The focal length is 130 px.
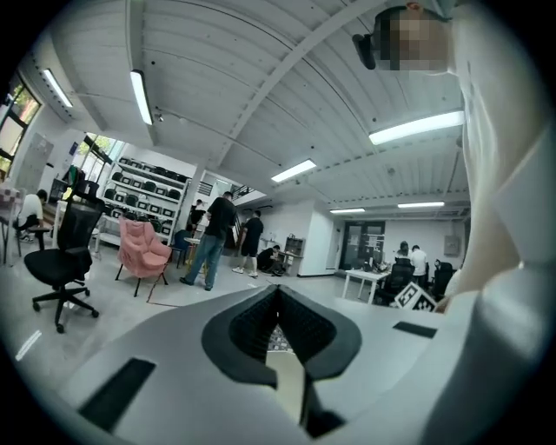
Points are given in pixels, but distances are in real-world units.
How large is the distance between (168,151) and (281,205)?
4474 mm

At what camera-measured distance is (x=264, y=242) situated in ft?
18.38

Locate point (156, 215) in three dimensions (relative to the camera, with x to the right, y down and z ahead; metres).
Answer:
(-2.708, -0.153, 2.337)

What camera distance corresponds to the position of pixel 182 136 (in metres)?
2.34

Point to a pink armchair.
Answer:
(143,252)

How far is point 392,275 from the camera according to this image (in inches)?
78.76

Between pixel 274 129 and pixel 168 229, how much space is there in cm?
315.2

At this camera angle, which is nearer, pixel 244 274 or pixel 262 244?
pixel 244 274

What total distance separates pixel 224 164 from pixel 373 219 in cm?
581.9

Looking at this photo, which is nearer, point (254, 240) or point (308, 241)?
point (254, 240)

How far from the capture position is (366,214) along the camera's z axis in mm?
4795

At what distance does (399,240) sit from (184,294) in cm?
655.0

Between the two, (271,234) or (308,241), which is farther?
(271,234)

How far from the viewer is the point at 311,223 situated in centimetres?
448.1

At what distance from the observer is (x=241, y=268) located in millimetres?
3456

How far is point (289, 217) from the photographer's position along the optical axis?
517.9cm

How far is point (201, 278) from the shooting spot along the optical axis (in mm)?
2297

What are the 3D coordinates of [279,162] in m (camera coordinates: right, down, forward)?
(0.053, -1.435, 3.023)
